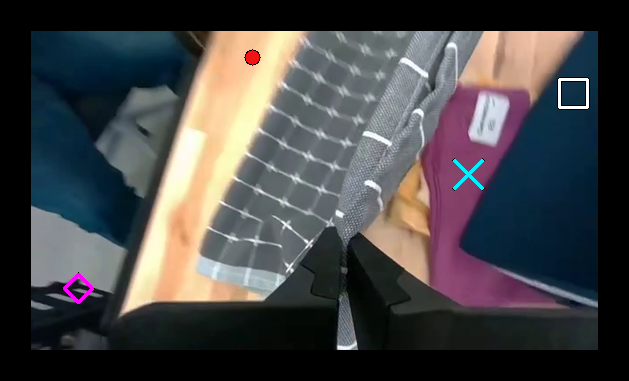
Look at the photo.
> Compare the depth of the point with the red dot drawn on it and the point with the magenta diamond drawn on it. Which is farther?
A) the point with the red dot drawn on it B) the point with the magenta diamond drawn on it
B
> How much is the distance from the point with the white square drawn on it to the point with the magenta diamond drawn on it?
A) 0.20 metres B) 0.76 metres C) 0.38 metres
B
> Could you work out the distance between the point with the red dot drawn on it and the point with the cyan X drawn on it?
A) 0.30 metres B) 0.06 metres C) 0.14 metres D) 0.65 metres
A
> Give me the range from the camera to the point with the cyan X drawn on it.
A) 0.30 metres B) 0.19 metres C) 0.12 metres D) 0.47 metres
A
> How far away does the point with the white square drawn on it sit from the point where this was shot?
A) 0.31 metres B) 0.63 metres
A
